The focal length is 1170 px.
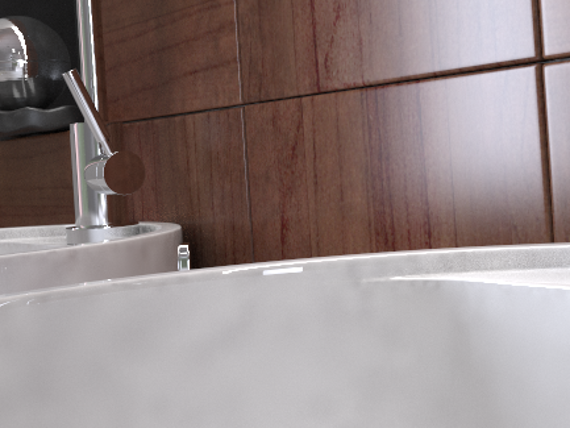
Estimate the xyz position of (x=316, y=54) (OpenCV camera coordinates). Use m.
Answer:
(0.02, -0.10, 0.75)

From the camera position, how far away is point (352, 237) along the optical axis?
733mm

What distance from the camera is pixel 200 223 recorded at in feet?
3.01

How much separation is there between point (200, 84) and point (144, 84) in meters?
0.11

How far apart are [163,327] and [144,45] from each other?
51 cm

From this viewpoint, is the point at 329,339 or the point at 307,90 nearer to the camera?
the point at 329,339

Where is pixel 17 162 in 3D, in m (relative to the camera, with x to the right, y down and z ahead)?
(-0.28, -0.06, 1.29)

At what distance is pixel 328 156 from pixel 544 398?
311mm

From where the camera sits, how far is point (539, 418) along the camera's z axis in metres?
0.47

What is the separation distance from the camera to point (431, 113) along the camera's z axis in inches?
25.6

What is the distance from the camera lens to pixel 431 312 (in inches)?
20.4

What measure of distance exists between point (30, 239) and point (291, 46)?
15.2 inches

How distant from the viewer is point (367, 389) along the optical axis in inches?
20.9

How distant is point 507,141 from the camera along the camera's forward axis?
596 mm

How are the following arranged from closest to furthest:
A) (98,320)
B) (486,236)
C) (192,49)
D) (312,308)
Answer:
(98,320)
(312,308)
(486,236)
(192,49)

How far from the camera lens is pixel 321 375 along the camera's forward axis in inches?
20.9

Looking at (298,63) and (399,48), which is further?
(298,63)

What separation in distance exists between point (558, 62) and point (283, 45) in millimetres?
268

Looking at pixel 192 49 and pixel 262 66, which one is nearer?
pixel 262 66

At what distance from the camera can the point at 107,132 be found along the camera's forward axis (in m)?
0.91

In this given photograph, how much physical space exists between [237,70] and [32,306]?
40 cm

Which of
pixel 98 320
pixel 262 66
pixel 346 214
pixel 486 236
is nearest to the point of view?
pixel 98 320

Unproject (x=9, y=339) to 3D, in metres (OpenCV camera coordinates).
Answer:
(-0.11, 0.05, 0.47)
